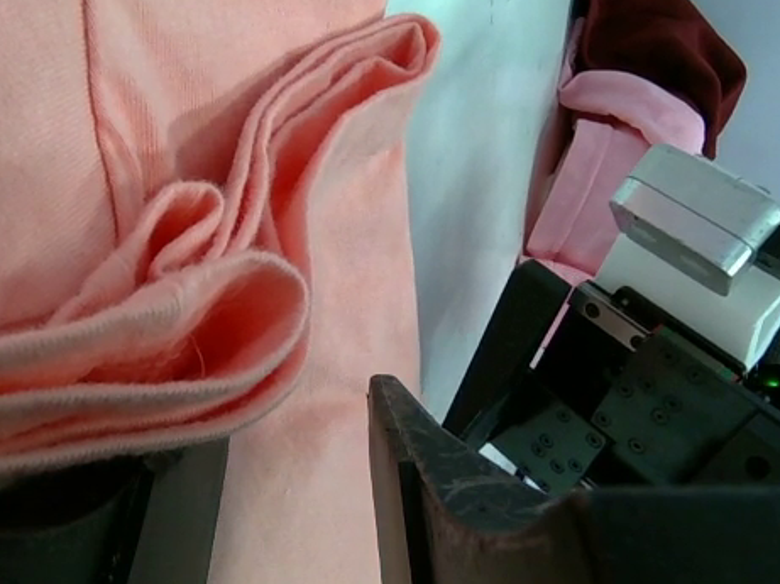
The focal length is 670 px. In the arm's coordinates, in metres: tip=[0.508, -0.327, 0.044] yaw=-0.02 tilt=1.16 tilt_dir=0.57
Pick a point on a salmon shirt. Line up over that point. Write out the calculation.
Salmon shirt: pixel (180, 307)
Spot straight below the gripper: (269, 381)
Error right in the picture ≈ -0.046 m
Error up in the picture ≈ 0.034 m
Picture right, in the arm's axes = (cos(yaw), sin(yaw)) = (cos(-0.02), sin(-0.02)) = (1.000, -0.020)
Picture up, in the arm's axes = (-sin(yaw), cos(yaw)) = (0.020, 1.000)
Move = error right × picture right + error up × picture up = -0.046 × (1.000, -0.020) + 0.034 × (0.020, 1.000) = (-0.045, 0.035) m
New position = tip + move = (0.508, -0.327) + (-0.045, 0.035) = (0.463, -0.292) m
Distance to move = √((-0.045)² + 0.035²) = 0.057 m
Lined up before moving (within 0.02 m)? 0.057 ≥ 0.02, so no
